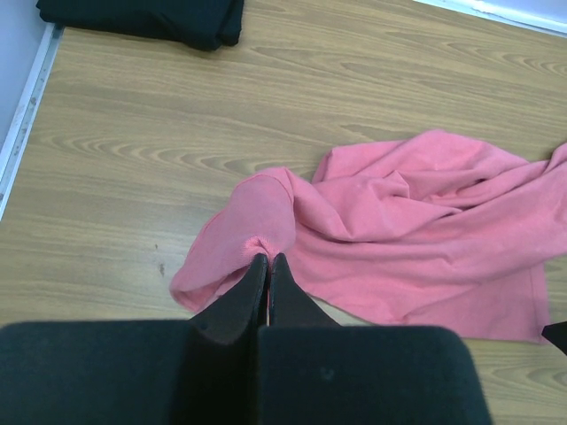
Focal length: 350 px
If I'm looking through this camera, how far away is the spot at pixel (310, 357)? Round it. roughly 3 cm
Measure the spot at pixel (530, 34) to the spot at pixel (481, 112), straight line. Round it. roughly 18 cm
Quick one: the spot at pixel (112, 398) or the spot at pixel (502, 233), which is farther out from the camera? the spot at pixel (502, 233)
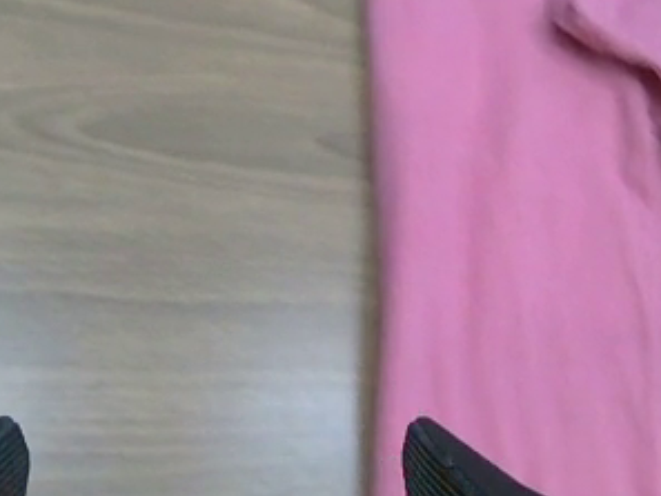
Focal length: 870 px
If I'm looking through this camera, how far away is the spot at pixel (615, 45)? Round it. roughly 41 cm
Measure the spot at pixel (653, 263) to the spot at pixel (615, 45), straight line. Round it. roughly 10 cm
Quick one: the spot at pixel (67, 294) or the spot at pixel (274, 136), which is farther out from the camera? the spot at pixel (274, 136)
